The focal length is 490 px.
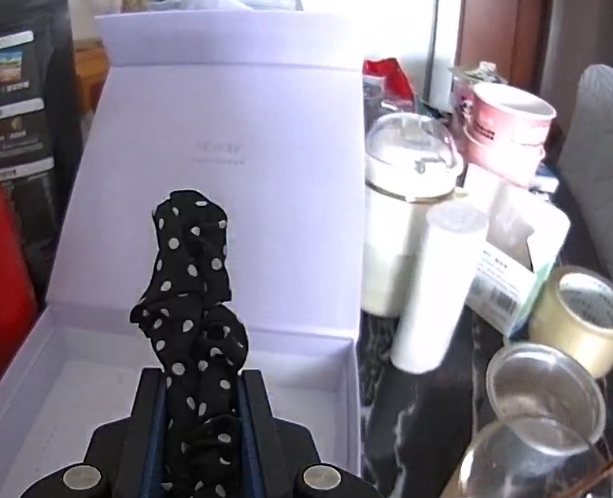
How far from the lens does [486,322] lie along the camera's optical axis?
1.418ft

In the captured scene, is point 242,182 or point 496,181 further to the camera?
point 496,181

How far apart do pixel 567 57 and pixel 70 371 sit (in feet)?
11.740

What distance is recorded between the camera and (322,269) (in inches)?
13.06

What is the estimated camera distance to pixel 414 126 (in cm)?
36.7

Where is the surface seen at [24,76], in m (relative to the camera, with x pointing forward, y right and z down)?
(0.302, -0.206, -0.133)

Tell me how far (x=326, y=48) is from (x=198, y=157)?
0.462ft

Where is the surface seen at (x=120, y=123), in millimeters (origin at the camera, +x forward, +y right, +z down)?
(368, -149, -105)

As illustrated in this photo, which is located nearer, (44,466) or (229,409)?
(229,409)

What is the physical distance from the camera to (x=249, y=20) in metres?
0.357

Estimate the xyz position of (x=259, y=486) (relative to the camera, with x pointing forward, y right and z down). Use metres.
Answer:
(0.077, -0.007, 0.041)

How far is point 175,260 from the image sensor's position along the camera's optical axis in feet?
0.429

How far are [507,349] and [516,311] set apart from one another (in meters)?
0.087

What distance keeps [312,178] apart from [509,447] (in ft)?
0.747

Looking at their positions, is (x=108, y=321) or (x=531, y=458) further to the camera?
(x=108, y=321)

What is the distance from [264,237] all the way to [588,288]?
32.6cm

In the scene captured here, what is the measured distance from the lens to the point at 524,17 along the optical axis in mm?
3166

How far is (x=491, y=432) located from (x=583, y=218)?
1.842 ft

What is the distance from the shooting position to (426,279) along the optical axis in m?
0.334

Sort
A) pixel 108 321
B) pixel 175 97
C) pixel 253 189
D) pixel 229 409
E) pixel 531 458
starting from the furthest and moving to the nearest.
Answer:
pixel 175 97
pixel 253 189
pixel 108 321
pixel 531 458
pixel 229 409

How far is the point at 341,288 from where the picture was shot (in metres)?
0.328

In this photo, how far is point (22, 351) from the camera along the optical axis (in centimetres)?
27.7

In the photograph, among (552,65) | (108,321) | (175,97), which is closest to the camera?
(108,321)
